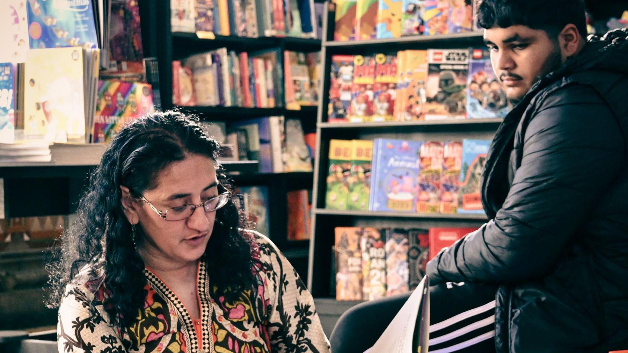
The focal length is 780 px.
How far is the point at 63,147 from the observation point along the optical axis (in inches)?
86.4

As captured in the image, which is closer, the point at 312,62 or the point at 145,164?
the point at 145,164

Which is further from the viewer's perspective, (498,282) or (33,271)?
(33,271)

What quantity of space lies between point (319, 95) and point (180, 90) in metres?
0.87

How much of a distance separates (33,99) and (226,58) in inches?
75.7

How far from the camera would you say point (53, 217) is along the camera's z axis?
4895 millimetres

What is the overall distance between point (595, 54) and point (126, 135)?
1047 millimetres

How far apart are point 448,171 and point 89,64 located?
5.41 feet

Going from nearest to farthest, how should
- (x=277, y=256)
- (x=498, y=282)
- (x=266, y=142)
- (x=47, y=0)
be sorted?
(x=277, y=256)
(x=498, y=282)
(x=47, y=0)
(x=266, y=142)

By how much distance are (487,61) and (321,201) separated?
103 cm

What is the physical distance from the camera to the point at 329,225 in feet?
12.5

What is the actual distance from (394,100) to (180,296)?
2388mm

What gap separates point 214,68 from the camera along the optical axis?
4284 mm

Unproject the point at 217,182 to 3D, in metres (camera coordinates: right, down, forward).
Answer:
(-0.17, 0.01, 1.36)

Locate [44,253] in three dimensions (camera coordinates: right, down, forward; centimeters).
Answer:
(-157, 45, 456)

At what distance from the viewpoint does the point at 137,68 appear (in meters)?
2.72

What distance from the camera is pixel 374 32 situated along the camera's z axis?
3.65 metres

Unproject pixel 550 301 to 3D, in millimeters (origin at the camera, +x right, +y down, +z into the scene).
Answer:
(504, 267, 1642)

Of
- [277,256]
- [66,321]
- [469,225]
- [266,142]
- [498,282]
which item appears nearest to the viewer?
[66,321]

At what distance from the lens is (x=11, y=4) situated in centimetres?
260

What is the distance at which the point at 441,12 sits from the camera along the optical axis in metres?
3.48

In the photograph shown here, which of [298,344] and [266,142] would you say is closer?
[298,344]

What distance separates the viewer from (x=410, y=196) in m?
3.49
